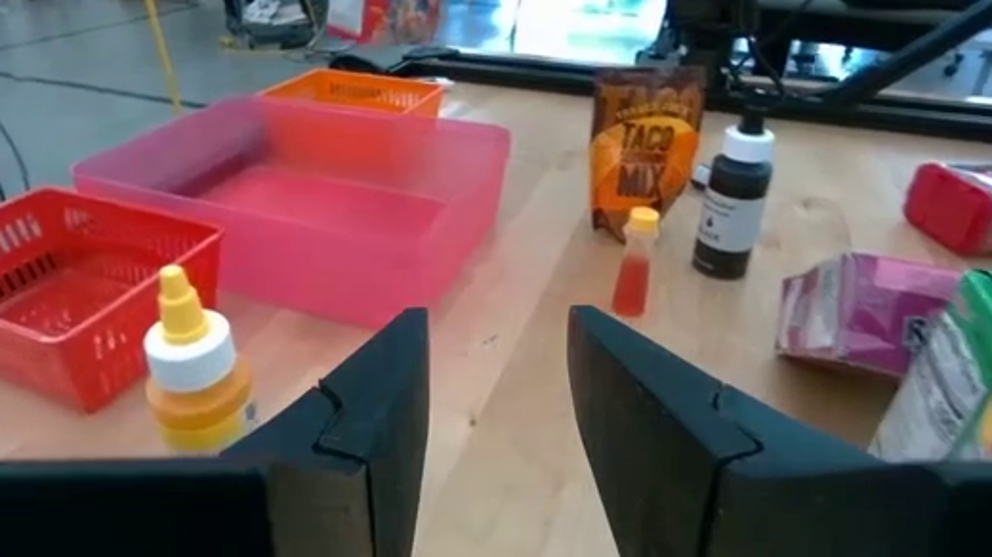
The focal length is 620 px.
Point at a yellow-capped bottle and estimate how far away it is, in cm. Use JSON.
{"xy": [197, 388], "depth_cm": 19.9}
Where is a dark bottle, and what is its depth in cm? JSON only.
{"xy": [731, 214], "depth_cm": 37.7}
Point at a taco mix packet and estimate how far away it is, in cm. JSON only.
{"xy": [647, 98], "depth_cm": 40.9}
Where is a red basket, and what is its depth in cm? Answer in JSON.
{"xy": [23, 290], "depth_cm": 38.3}
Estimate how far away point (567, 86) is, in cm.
75.4
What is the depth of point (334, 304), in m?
0.355
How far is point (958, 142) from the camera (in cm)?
59.9
